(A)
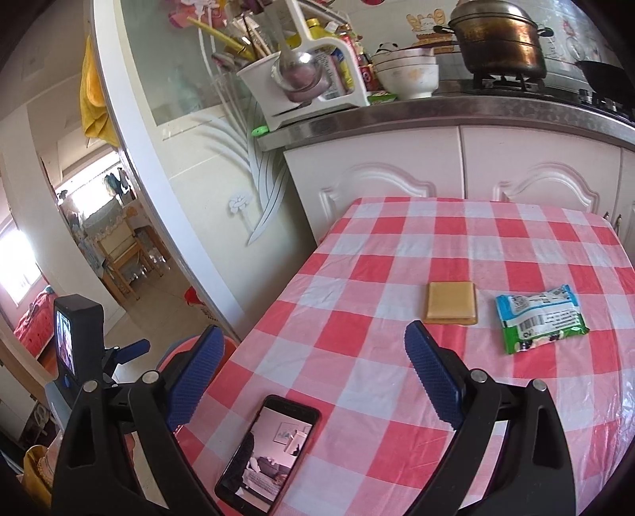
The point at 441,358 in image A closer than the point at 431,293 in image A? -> yes
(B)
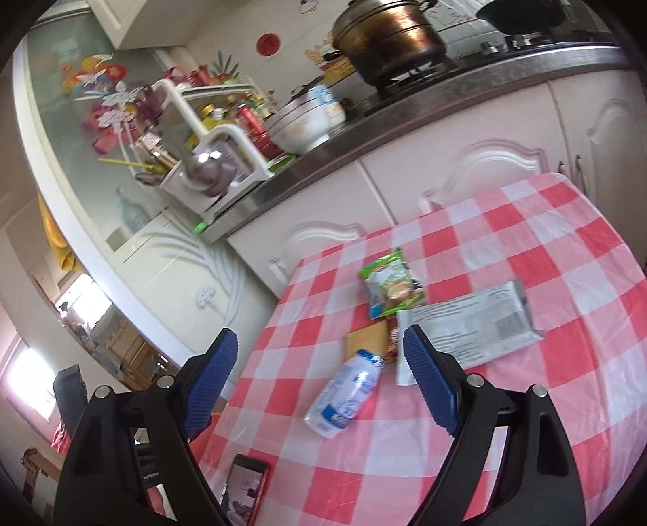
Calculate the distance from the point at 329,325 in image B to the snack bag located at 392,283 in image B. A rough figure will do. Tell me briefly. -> Just about 12 cm.
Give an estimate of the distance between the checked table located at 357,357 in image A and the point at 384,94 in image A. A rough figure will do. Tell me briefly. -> Roughly 44 cm.
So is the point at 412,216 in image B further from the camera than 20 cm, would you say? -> yes
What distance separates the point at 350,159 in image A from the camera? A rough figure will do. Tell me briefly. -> 49 cm from the camera.
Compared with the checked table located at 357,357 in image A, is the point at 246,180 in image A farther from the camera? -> yes
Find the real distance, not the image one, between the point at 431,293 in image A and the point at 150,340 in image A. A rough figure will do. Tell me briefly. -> About 173 cm, straight-line.
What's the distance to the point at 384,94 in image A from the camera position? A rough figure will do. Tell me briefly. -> About 37 cm from the camera.
